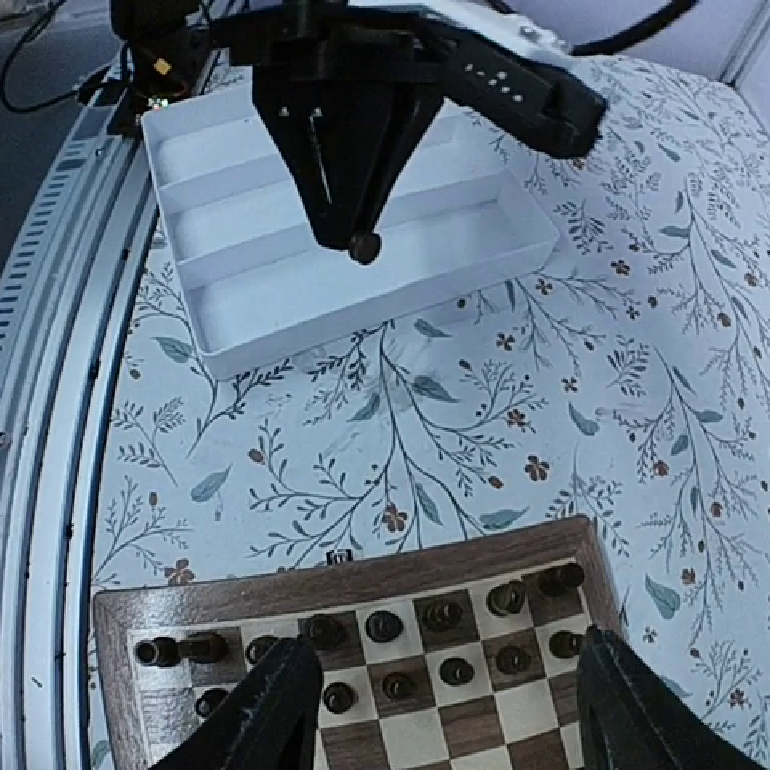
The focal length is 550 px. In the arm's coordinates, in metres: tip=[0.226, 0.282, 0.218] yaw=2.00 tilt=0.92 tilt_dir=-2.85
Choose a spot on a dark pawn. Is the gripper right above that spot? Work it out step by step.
Dark pawn: pixel (384, 626)
Where the gripper would land: (382, 647)
Gap right in the image ≈ 0.001 m
Gap up in the image ≈ 0.011 m
Image right, in the arm's axes = (cos(yaw), sin(yaw)) = (cos(2.00), sin(2.00)) = (-0.416, 0.909)
Image up, in the arm's axes = (-sin(yaw), cos(yaw)) = (-0.909, -0.416)
Move = gap right · image right + gap up · image up = 0.001 · (-0.416, 0.909) + 0.011 · (-0.909, -0.416) = (-0.010, -0.004) m
Goal = tip + move = (0.226, 0.282) + (-0.010, -0.004) = (0.216, 0.278) m
Distance to move = √((-0.010)² + (-0.004)²) = 0.011 m
Lined up (within 0.02 m)? 0.011 < 0.02, so yes
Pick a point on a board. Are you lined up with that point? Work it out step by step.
Board: pixel (498, 722)
Where the gripper would land: (382, 647)
Gap right in the image ≈ 0.060 m
Gap up in the image ≈ -0.043 m
Image right, in the arm's axes = (cos(yaw), sin(yaw)) = (cos(2.00), sin(2.00)) = (-0.416, 0.909)
Image up, in the arm's axes = (-sin(yaw), cos(yaw)) = (-0.909, -0.416)
Move = gap right · image right + gap up · image up = 0.060 · (-0.416, 0.909) + (-0.043) · (-0.909, -0.416) = (0.014, 0.072) m
Goal = tip + move = (0.226, 0.282) + (0.014, 0.072) = (0.240, 0.354) m
Distance to move = √(0.014² + 0.072²) = 0.073 m
Lined up (within 0.02 m)? 0.073 ≥ 0.02, so no
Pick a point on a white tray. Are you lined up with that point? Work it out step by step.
White tray: pixel (270, 295)
Where the gripper would land: (382, 647)
Gap right in the image ≈ -0.082 m
Gap up in the image ≈ 0.224 m
Image right, in the arm's axes = (cos(yaw), sin(yaw)) = (cos(2.00), sin(2.00)) = (-0.416, 0.909)
Image up, in the arm's axes = (-sin(yaw), cos(yaw)) = (-0.909, -0.416)
Move = gap right · image right + gap up · image up = -0.082 · (-0.416, 0.909) + 0.224 · (-0.909, -0.416) = (-0.170, -0.168) m
Goal = tip + move = (0.226, 0.282) + (-0.170, -0.168) = (0.056, 0.114) m
Distance to move = √((-0.170)² + (-0.168)²) = 0.239 m
Lined up (within 0.02 m)? 0.239 ≥ 0.02, so no
